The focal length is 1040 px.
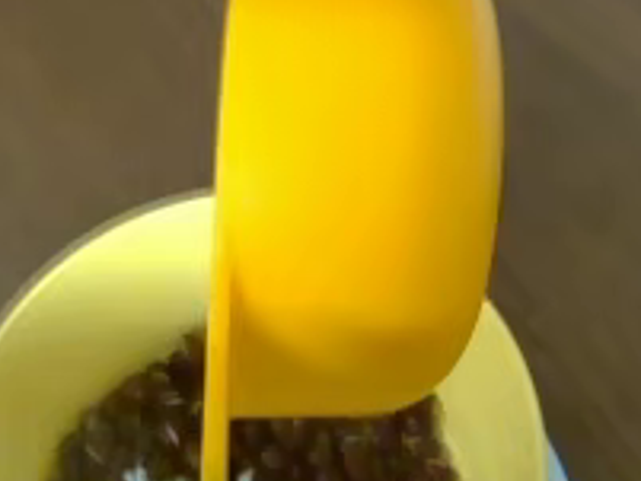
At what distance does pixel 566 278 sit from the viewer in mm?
323

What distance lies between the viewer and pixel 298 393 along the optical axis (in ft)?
0.350

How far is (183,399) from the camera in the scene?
0.829 ft

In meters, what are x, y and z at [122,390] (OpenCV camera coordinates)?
(-0.048, 0.036, 0.251)

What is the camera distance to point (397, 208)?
10.2cm

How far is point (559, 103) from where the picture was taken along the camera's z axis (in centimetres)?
35.9

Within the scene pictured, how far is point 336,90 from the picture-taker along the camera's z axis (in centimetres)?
10.1

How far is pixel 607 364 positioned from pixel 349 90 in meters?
0.226

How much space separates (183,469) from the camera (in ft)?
0.786

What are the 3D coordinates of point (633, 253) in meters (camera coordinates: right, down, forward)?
(0.095, 0.003, 0.326)

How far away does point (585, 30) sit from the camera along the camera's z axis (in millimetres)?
377

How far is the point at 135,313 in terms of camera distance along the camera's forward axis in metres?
0.250

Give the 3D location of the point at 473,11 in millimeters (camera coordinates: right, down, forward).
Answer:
(16, -24, 109)
